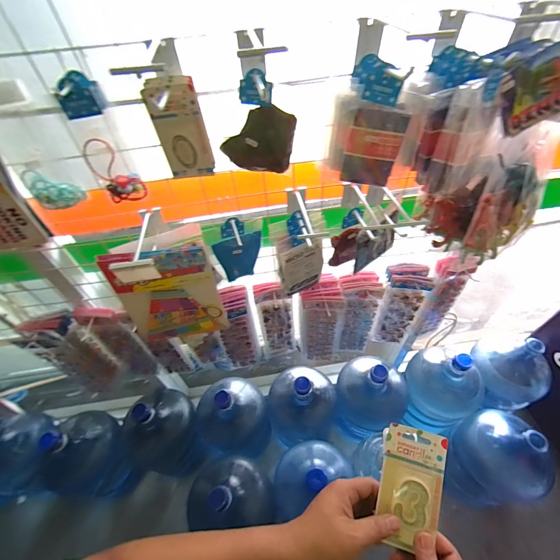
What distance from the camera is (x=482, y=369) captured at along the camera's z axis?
1.188 metres

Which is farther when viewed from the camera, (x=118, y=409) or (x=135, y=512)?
(x=118, y=409)

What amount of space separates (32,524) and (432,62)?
2.068 meters

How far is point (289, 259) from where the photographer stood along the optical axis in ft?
1.961

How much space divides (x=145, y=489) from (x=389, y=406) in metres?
1.093

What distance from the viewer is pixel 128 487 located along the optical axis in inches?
48.85

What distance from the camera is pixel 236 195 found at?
1.904 feet

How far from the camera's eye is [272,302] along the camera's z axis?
2.616 feet

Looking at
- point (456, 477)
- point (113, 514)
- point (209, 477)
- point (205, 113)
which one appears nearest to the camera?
point (205, 113)

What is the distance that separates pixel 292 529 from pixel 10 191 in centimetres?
63.7

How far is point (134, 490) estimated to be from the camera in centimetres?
125.7

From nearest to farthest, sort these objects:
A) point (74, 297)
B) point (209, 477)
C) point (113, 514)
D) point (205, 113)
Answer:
point (205, 113)
point (74, 297)
point (209, 477)
point (113, 514)

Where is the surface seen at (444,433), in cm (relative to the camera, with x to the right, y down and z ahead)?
(63.0, 58.6, 112.7)

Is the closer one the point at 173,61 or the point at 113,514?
the point at 173,61

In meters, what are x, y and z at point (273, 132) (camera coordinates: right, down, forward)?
(-0.009, -0.229, 0.457)

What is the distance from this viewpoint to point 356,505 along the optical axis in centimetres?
35.7

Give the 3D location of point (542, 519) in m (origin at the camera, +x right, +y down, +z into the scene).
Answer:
(0.986, 0.897, 1.107)

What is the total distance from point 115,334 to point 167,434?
21.15 inches

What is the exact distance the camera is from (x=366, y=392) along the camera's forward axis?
1.117m

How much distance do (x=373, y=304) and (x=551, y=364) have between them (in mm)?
908

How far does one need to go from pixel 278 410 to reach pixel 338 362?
52.5 centimetres

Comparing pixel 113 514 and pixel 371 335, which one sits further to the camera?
pixel 113 514

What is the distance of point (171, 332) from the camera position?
683 millimetres
